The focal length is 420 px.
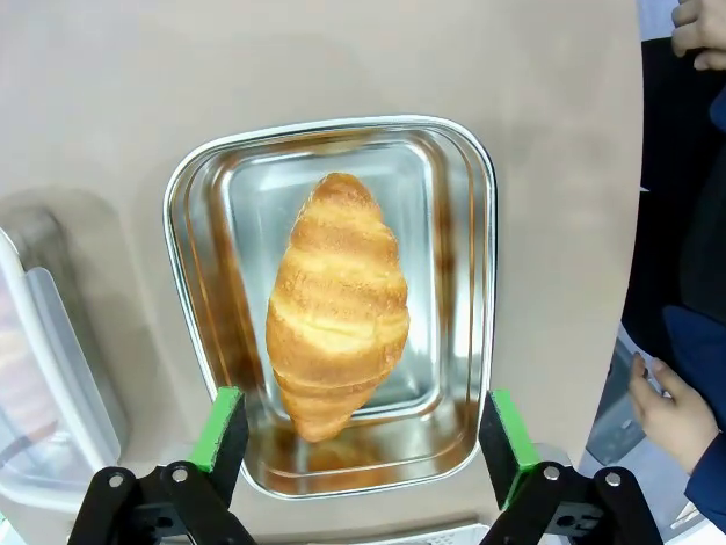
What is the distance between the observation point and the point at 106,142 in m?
0.182

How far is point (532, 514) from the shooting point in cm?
7.4

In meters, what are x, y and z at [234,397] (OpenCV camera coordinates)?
(-0.041, 0.039, 0.125)

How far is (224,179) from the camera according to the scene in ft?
0.624

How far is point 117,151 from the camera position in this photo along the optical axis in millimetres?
185

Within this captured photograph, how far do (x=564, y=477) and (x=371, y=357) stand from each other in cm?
10.9

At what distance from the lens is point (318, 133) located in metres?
0.146

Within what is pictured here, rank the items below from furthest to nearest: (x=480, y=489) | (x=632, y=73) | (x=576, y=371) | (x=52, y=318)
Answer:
(x=480, y=489)
(x=576, y=371)
(x=632, y=73)
(x=52, y=318)

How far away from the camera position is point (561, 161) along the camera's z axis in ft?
0.689

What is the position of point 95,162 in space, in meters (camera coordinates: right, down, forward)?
(-0.140, -0.058, 0.185)

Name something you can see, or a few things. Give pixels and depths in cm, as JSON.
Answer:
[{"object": "golden croissant", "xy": [335, 300], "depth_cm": 17.6}, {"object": "open steel container", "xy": [462, 167], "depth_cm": 16.7}]

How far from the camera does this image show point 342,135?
15.8cm

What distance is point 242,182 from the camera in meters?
0.196

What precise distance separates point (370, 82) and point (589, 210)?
0.474 feet

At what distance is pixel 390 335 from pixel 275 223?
0.261 ft

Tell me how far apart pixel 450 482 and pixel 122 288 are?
26.6 cm

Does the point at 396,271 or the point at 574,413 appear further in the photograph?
the point at 574,413

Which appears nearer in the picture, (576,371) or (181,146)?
(181,146)
